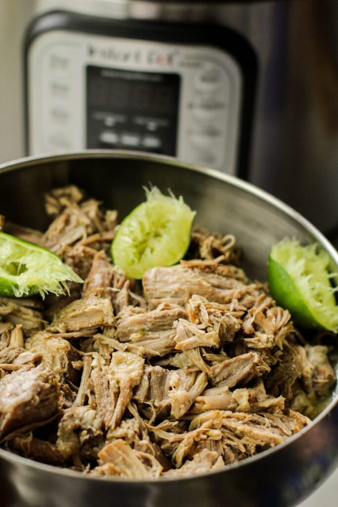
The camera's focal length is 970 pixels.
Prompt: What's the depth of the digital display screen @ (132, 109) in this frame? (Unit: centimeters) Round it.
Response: ~63 cm.

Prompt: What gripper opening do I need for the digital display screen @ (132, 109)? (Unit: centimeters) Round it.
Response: ~6 cm.

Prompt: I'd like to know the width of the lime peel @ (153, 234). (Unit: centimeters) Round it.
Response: ~5 cm.

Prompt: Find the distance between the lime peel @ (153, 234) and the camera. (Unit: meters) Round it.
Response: ~0.53 m.

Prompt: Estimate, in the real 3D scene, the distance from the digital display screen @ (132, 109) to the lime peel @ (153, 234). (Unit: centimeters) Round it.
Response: ~13 cm.

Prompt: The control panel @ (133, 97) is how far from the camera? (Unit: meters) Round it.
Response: ~0.63 m.

